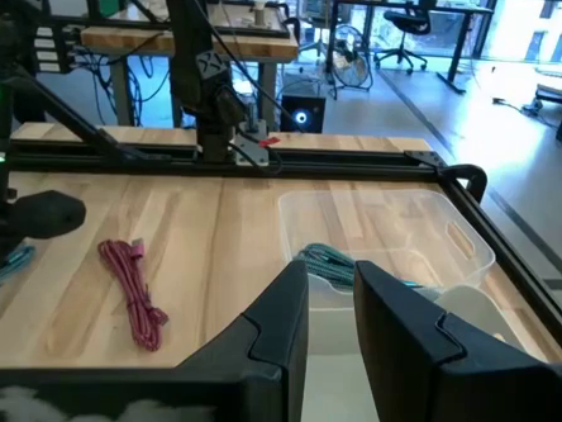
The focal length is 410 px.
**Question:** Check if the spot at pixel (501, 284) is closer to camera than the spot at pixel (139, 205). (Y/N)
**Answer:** Y

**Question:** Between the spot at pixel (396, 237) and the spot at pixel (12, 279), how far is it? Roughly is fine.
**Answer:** 43 cm

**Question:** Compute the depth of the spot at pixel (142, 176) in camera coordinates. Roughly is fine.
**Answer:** 62 cm

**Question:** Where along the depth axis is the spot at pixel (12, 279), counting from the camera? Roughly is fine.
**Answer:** 43 cm

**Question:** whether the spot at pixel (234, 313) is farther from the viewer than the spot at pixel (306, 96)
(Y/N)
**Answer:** N

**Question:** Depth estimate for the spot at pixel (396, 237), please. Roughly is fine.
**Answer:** 53 cm

